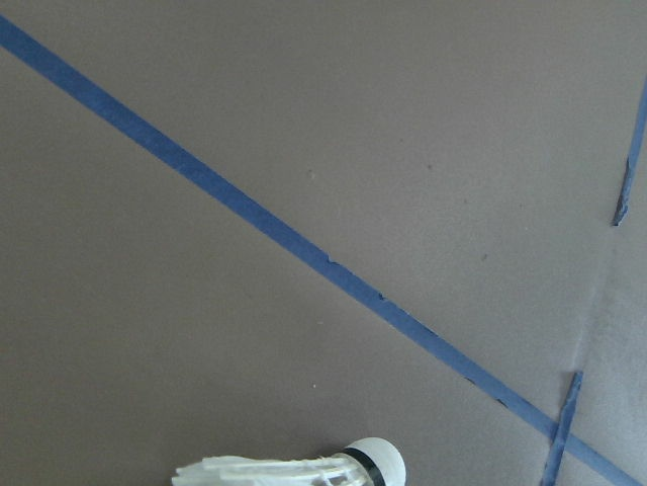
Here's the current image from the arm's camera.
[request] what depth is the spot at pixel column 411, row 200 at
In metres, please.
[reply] 0.258 metres, roughly.
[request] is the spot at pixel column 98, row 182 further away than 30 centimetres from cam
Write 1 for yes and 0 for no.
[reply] 0
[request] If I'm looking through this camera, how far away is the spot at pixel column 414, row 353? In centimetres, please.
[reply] Approximately 23.9 centimetres.
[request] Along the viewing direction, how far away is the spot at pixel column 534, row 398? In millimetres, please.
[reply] The camera is 270 millimetres from the spot at pixel column 534, row 398.
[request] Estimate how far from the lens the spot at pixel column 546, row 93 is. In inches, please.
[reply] 13.2 inches, roughly.
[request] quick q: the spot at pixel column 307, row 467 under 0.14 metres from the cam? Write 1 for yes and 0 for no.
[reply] 0
